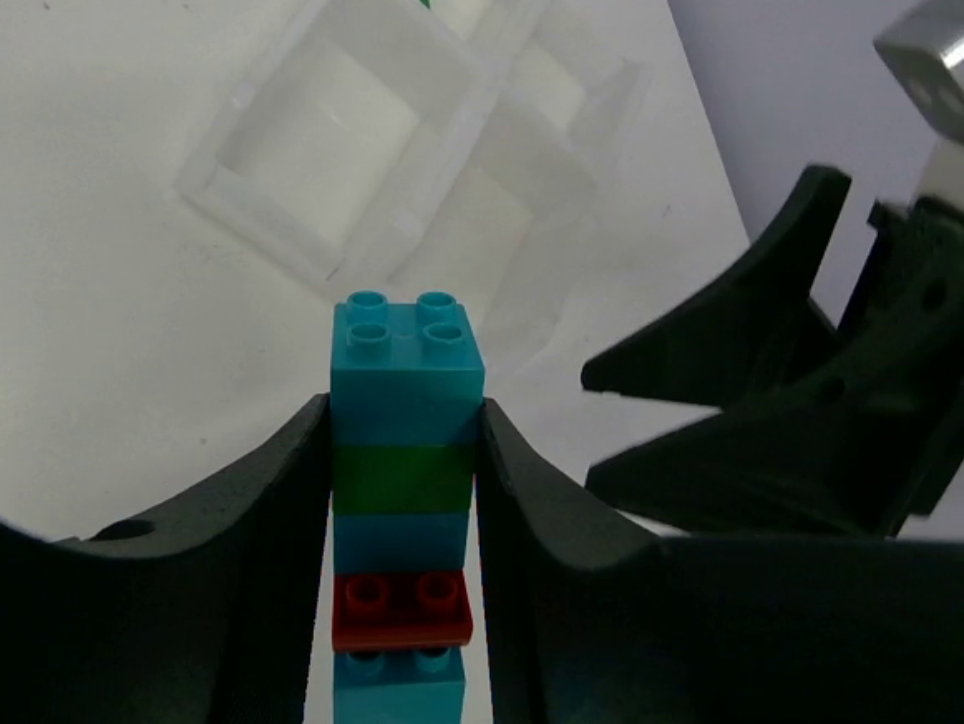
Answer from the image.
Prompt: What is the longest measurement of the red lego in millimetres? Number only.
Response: 31

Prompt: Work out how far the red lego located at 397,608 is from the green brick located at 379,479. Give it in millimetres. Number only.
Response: 31

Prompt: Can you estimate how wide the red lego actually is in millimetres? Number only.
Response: 16

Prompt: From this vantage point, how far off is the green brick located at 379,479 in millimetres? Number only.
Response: 141

